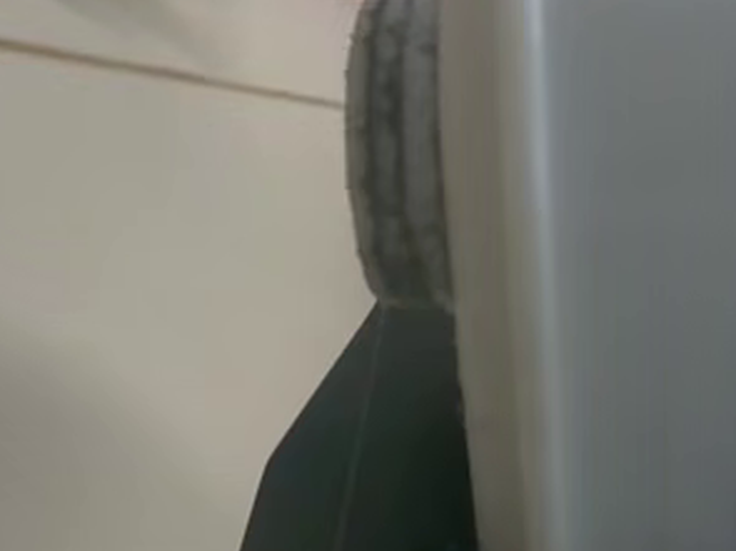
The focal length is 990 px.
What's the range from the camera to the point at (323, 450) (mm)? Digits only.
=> 67
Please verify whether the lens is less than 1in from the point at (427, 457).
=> No
